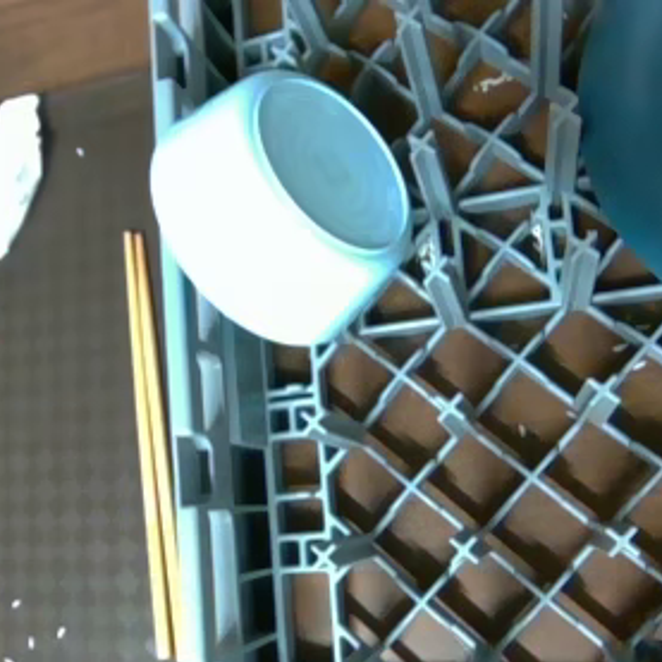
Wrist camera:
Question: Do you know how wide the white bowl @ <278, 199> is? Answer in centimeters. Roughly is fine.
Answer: It's about 10 cm across.

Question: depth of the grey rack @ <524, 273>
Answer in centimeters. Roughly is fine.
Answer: The depth is 36 cm.

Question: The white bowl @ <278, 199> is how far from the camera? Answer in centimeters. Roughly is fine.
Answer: Its depth is about 29 cm.

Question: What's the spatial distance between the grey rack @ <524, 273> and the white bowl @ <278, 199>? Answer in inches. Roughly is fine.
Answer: ~6 in

